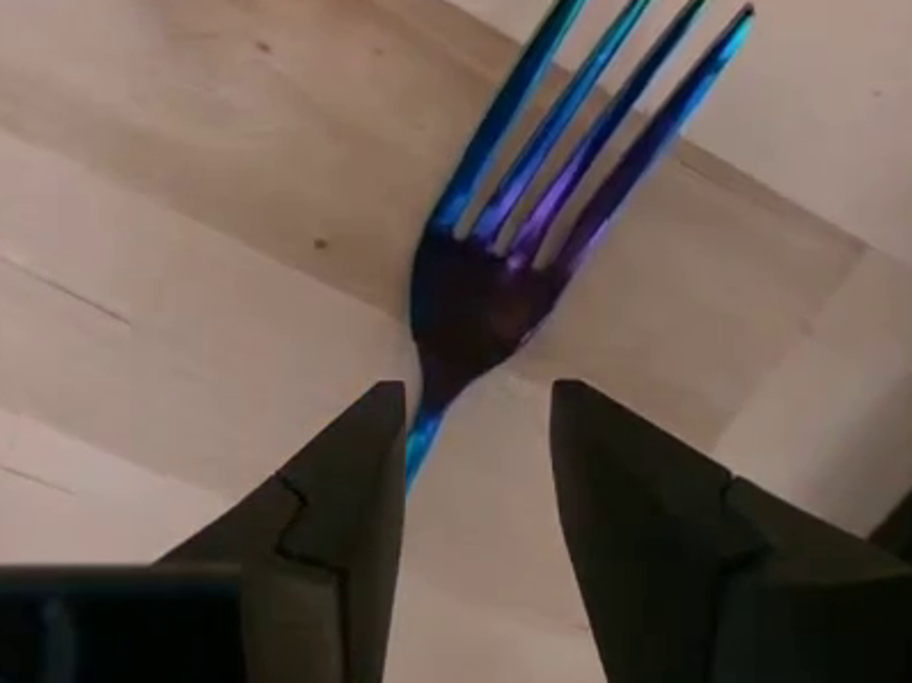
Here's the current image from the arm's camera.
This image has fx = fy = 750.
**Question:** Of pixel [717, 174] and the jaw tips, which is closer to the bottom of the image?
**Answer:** The jaw tips.

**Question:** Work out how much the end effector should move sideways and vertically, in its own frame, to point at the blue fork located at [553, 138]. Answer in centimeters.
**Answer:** 0.8 centimeters right, 3.8 centimeters up.

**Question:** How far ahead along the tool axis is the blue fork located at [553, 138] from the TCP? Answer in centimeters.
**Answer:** About 0.9 centimeters.

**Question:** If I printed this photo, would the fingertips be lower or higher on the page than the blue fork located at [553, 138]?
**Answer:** Lower.

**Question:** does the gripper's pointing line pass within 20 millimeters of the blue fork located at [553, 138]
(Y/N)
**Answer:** N.

